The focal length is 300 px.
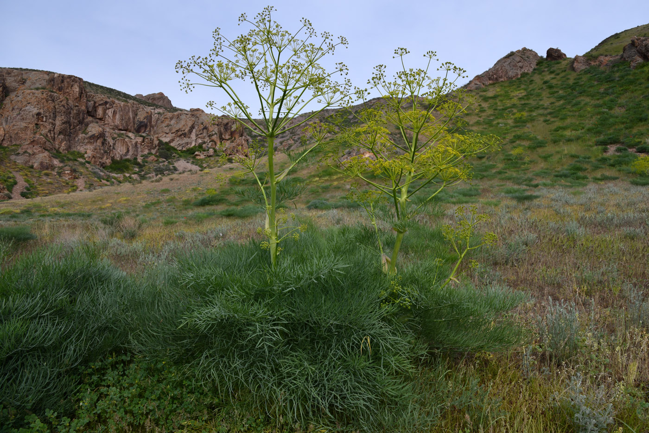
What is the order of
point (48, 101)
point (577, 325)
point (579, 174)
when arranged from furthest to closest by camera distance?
1. point (48, 101)
2. point (579, 174)
3. point (577, 325)

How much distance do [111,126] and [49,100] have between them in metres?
9.21

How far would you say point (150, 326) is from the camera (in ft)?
5.76

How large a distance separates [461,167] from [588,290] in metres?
2.48

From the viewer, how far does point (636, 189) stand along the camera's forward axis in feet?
35.3

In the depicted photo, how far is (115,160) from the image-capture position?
50.6 meters

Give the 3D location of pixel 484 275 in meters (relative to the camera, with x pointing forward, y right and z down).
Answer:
(3.53, 1.86, 0.69)

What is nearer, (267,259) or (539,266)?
(267,259)

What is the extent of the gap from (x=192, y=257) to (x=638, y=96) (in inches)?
1448

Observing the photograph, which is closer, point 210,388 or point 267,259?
point 210,388

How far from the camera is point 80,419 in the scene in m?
1.44

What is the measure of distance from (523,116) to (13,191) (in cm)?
5163

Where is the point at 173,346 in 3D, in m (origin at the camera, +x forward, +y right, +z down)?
(1.66, -0.83, 0.71)

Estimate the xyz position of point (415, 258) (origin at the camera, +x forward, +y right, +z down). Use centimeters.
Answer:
(319, 95, 44)

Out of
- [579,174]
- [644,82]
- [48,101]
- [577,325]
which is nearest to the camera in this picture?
[577,325]

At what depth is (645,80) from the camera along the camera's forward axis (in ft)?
85.1

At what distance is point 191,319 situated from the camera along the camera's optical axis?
4.73 ft

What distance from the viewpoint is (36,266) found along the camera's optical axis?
6.73ft

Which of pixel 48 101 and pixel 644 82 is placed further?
pixel 48 101

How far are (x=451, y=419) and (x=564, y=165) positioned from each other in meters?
24.5

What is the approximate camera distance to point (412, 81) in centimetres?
182

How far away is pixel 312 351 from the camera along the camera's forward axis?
160cm

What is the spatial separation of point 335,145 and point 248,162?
68 centimetres
